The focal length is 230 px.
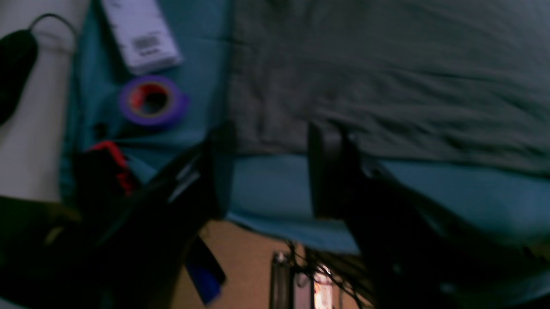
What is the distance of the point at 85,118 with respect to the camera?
0.212 m

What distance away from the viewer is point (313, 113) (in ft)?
0.763

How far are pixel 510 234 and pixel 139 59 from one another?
15.26 inches

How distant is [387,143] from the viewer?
23.2 centimetres

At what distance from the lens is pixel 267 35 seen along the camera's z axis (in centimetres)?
25.4

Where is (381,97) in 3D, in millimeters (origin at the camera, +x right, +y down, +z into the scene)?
(107, -62, 245)

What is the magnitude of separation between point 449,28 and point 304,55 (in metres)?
0.186

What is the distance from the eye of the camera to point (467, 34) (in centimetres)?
27.7

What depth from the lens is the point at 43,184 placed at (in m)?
0.203

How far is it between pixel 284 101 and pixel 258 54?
0.061 metres

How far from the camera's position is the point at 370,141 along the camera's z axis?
0.232 meters

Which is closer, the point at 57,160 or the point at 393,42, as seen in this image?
the point at 57,160

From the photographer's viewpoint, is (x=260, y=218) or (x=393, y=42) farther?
(x=393, y=42)

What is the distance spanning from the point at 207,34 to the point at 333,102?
152 mm

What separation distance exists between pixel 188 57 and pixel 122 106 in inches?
3.21

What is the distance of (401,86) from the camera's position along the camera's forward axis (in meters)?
0.250

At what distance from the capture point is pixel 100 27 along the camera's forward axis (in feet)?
0.775

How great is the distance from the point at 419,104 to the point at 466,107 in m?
0.053

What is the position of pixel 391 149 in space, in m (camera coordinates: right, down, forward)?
(0.110, -0.007, 0.231)

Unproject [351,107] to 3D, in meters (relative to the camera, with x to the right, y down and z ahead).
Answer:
(0.074, -0.051, 0.239)
